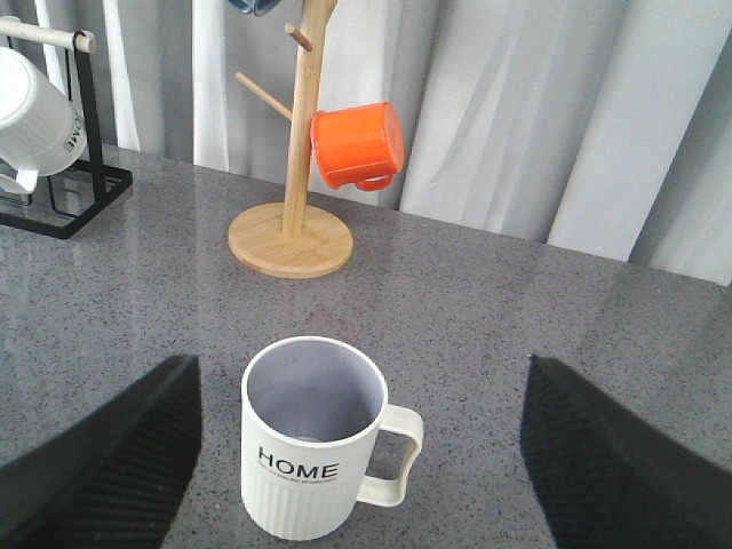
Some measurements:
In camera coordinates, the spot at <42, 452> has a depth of 0.077 m.
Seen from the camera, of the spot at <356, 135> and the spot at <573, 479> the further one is the spot at <356, 135>.
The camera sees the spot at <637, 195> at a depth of 0.622 m.
